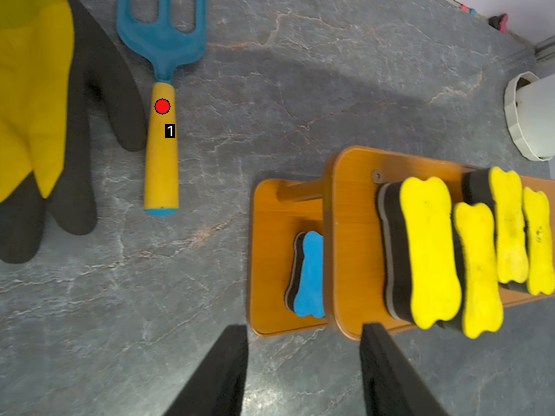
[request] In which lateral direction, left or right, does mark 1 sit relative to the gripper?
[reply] From what I can see, left.
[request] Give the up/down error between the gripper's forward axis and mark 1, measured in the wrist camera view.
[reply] Moving 3.5 cm up aligns it.
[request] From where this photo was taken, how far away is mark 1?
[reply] It's about 22.9 cm away.
